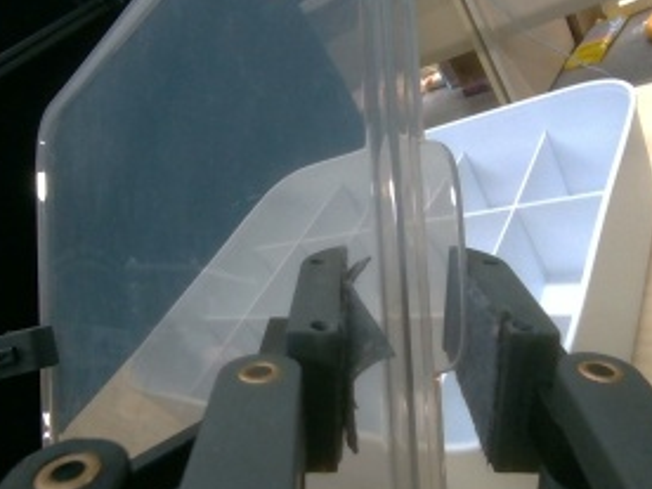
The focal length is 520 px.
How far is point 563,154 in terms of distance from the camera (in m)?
0.332

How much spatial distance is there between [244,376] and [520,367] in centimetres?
3.9

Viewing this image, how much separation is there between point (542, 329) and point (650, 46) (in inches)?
79.70

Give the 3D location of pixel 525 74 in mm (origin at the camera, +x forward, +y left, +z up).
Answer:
(1658, -655, 557)

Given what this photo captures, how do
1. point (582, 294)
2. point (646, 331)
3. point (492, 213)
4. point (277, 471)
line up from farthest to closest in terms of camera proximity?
point (492, 213) → point (646, 331) → point (582, 294) → point (277, 471)

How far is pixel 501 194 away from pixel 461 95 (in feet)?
6.188

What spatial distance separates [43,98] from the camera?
1191 millimetres

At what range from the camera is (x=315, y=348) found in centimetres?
7.5

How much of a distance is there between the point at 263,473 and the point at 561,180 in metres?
0.339

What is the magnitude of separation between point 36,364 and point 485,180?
31.5 centimetres

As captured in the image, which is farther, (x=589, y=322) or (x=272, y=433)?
(x=589, y=322)

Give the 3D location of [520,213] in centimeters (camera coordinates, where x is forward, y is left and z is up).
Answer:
(29.1, -11.3, 1.8)

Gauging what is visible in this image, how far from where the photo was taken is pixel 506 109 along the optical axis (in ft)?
1.113

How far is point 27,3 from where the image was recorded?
1181mm

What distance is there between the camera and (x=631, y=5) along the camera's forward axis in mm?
1900

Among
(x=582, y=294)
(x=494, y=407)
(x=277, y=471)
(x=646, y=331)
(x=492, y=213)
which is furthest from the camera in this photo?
(x=492, y=213)

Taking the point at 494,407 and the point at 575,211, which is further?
the point at 575,211

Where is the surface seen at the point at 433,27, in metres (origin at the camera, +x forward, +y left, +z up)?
(1.627, -0.343, 0.691)

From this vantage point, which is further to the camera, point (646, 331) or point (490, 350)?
point (646, 331)

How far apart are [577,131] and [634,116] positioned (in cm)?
6.5

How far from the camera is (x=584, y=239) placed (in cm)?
27.8

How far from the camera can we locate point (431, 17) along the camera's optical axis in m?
1.608

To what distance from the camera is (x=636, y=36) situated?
1.761m
